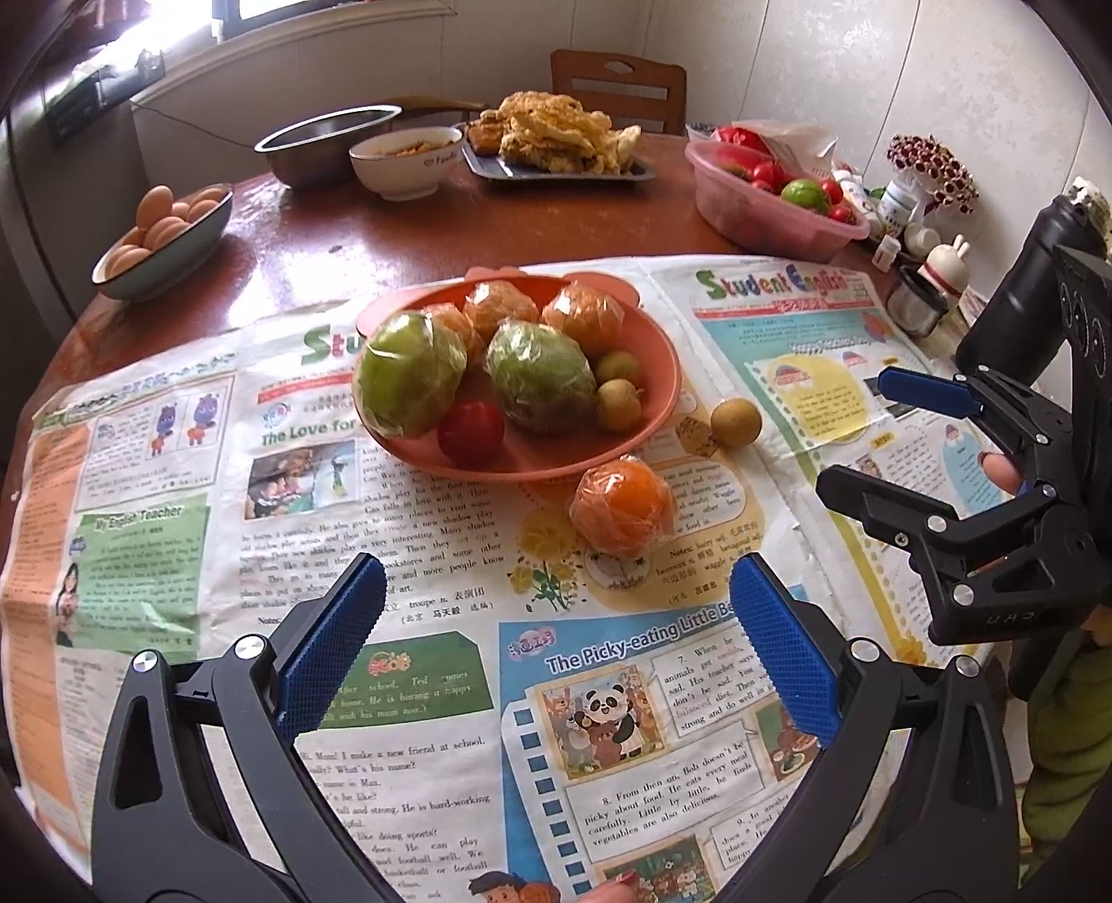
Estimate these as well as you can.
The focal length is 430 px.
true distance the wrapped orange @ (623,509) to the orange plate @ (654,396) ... 7.9cm
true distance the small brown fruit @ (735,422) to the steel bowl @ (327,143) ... 46.9cm
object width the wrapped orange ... 3.6cm
